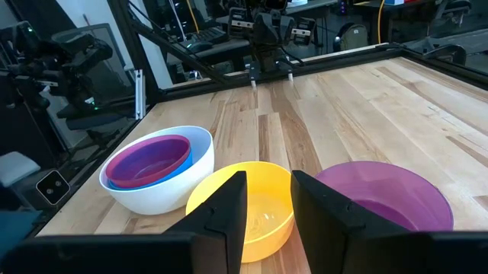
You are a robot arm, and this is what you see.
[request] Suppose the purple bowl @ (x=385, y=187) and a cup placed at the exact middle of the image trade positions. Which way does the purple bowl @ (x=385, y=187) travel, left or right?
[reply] Left.
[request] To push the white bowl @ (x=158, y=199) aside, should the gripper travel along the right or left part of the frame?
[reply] Left.
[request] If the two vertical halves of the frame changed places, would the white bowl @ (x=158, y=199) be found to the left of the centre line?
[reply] No.
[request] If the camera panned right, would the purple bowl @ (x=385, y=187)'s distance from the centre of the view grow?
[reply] No.
